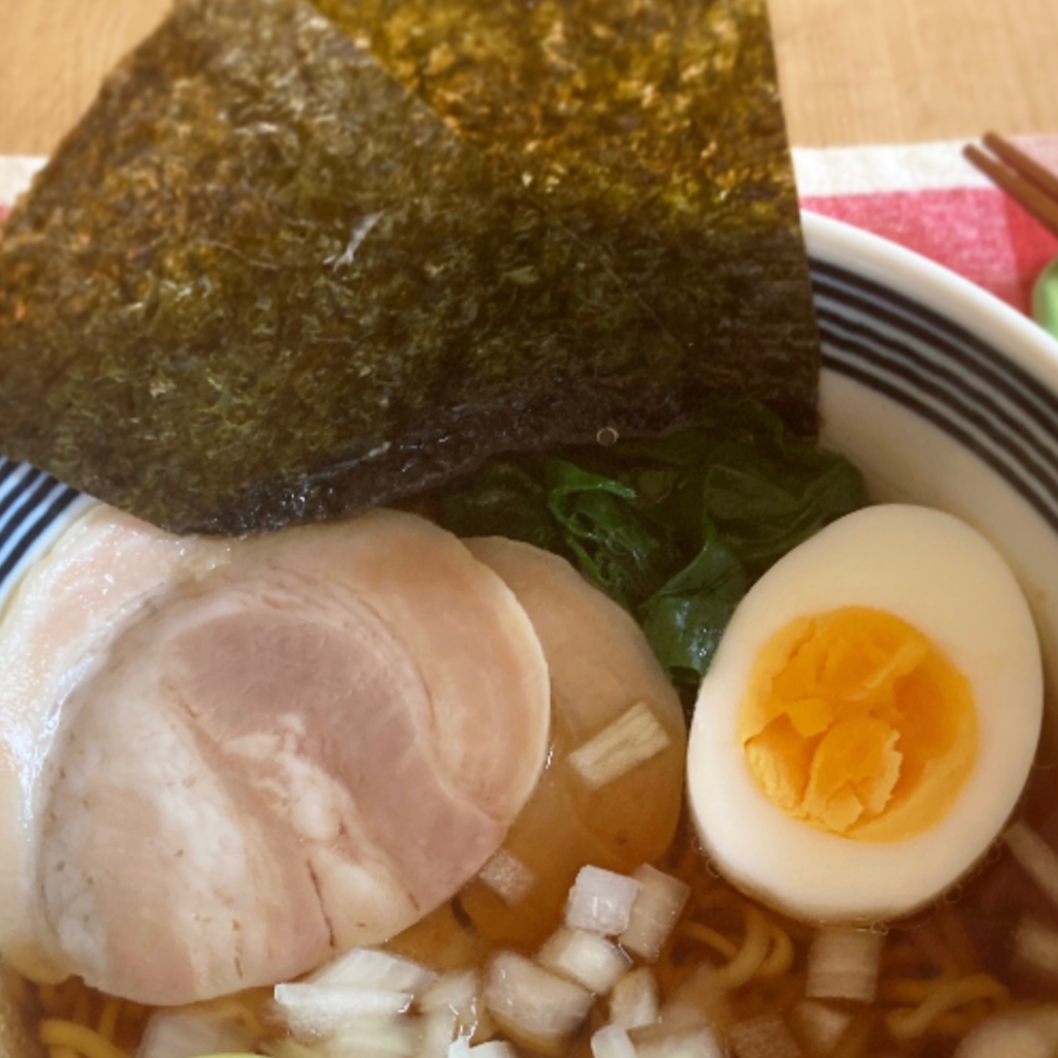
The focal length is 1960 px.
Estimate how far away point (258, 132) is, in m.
0.244
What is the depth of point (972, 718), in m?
0.265
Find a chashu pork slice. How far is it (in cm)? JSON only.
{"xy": [288, 758], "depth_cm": 28.1}
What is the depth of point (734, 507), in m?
0.278
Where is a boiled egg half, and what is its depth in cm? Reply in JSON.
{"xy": [868, 715], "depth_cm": 26.8}
